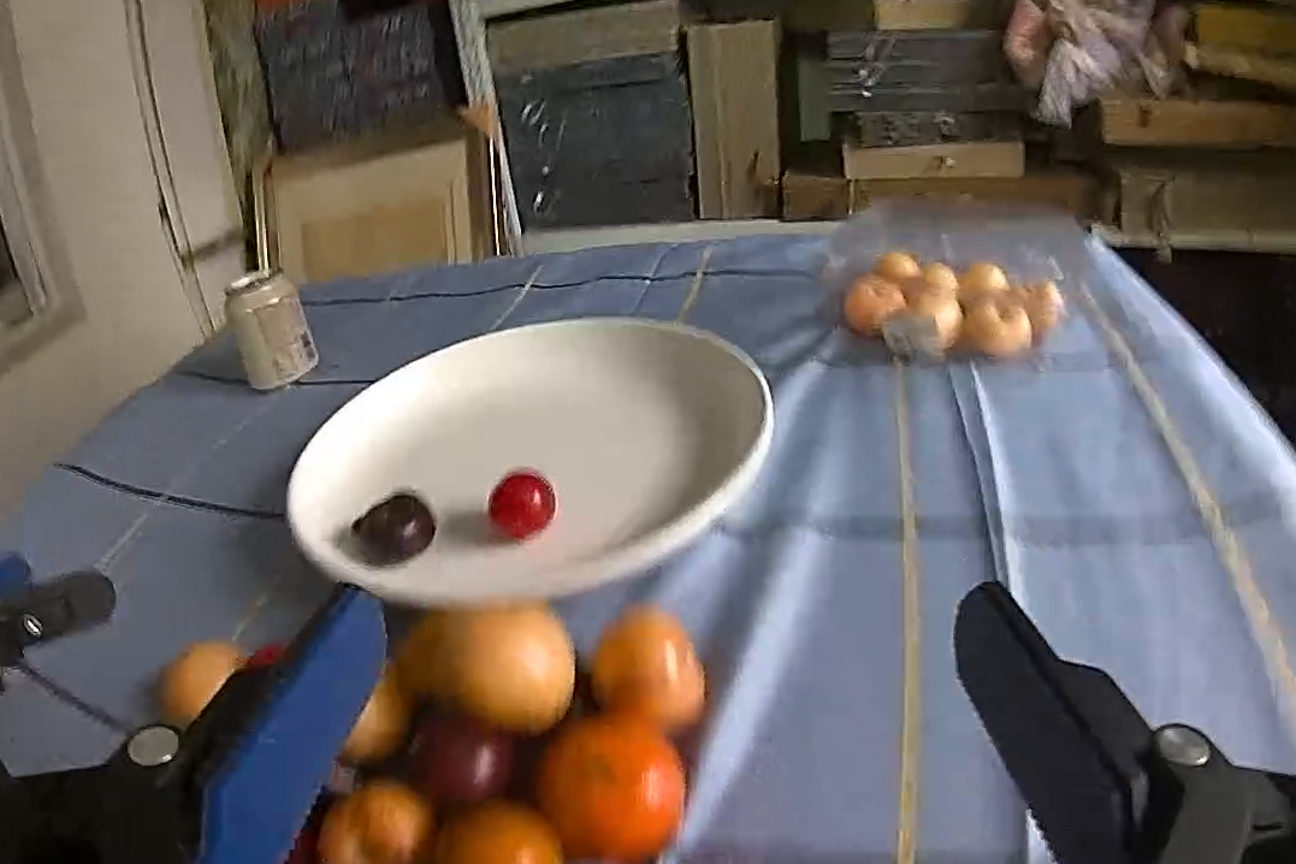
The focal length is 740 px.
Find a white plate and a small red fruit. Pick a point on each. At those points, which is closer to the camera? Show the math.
White plate: at (608, 394), depth ≈ 45.1 cm
Small red fruit: at (520, 504), depth ≈ 32.8 cm
Compare the depths: 32.8 < 45.1
Closer to the camera: small red fruit
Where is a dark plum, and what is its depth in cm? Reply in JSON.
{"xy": [394, 528], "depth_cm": 32.1}
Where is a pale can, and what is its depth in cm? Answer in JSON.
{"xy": [271, 327], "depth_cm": 52.6}
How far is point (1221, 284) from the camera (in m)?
1.137
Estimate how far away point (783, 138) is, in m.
1.379
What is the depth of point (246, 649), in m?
0.296
